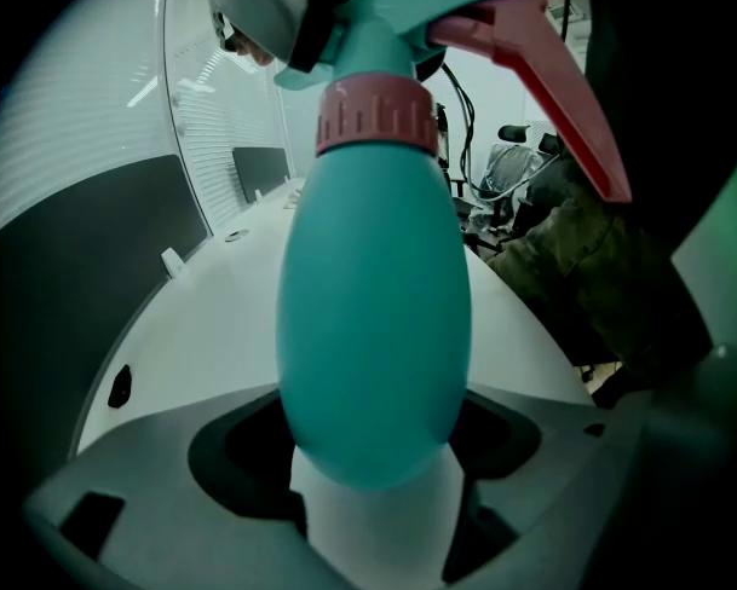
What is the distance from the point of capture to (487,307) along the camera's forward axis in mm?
173

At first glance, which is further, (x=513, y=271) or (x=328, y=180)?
(x=513, y=271)

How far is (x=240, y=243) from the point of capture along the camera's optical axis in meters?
0.361

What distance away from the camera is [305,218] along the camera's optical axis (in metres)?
0.060

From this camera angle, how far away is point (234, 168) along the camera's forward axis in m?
0.542

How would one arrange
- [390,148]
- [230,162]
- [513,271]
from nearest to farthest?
[390,148], [513,271], [230,162]

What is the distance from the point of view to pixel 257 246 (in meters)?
0.337

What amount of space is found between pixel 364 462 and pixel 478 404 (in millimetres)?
54

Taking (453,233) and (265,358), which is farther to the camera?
(265,358)

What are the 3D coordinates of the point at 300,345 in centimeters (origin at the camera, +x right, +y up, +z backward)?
(-2.4, -1.8, -6.1)

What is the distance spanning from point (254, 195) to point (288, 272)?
2.903ft

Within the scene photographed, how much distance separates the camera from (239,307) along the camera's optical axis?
0.204 m

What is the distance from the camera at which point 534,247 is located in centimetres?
15.3

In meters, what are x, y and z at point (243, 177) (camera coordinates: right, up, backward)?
(-0.501, 0.474, -0.576)

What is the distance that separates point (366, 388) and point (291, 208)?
0.608 m

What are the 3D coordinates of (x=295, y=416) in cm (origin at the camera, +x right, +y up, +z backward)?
(-3.2, -5.3, -6.9)

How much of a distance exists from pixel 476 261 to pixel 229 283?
37.2 cm

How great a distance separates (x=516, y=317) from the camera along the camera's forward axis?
15.9cm

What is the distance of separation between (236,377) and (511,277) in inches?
12.13

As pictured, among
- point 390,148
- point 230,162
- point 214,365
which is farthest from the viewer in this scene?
point 230,162

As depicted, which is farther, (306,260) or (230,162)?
(230,162)

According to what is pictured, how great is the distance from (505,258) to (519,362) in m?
0.137

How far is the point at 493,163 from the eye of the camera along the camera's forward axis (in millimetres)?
1253
